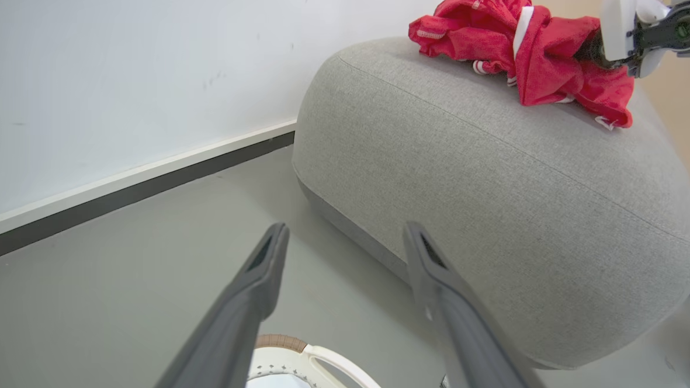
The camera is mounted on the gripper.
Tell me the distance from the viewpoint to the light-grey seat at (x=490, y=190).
Estimated at 0.325 meters.
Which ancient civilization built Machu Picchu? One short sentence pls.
The Inca built Machu Picchu.
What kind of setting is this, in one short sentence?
It's an indoor space with a plain grey floor next to a white wall.
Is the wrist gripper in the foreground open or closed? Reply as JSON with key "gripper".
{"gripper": "open"}
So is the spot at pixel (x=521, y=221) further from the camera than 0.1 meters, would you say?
yes
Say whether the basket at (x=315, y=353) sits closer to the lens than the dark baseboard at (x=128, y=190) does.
yes
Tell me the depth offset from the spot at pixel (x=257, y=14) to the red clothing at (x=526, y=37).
Roughly -0.208 meters.
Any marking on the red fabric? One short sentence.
Yes, the red fabric has white stripes or trim on it.
